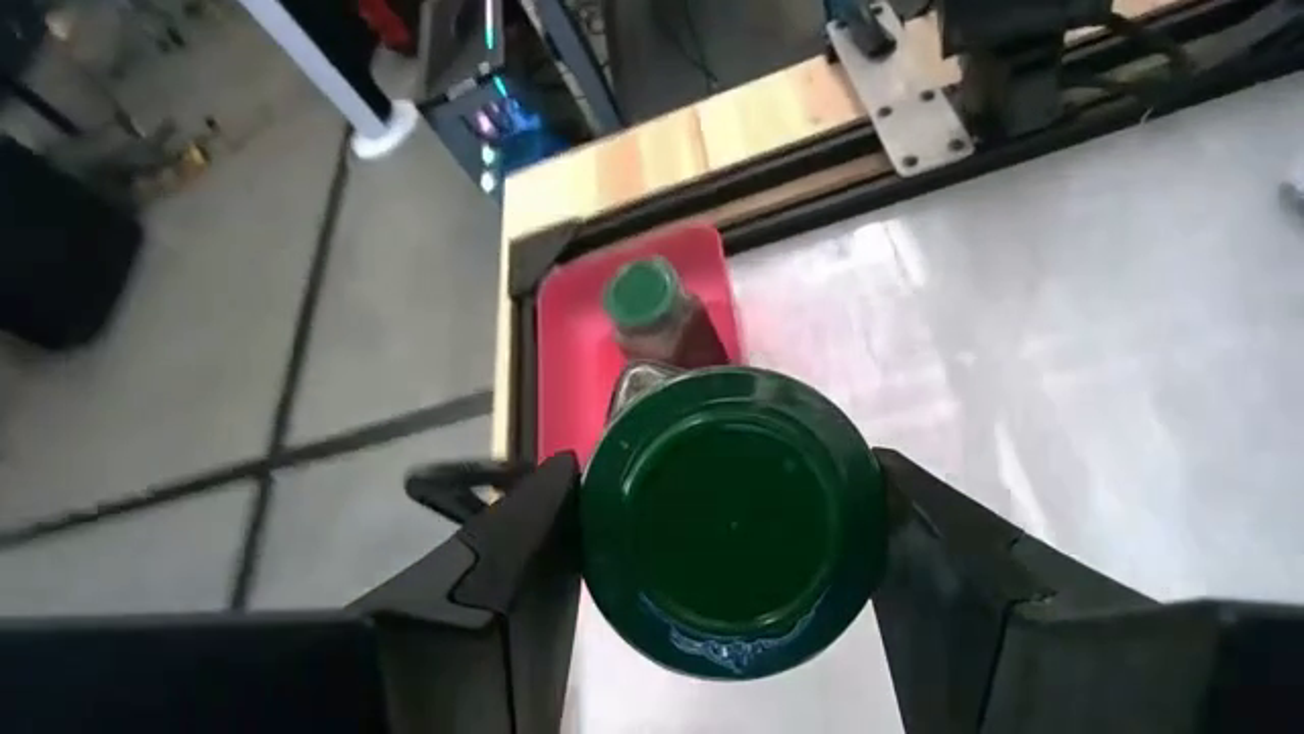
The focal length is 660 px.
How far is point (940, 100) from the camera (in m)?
0.463
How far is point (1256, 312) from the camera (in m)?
0.343
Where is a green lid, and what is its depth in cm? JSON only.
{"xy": [736, 506], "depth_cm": 9.3}
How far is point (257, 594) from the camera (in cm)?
163.3
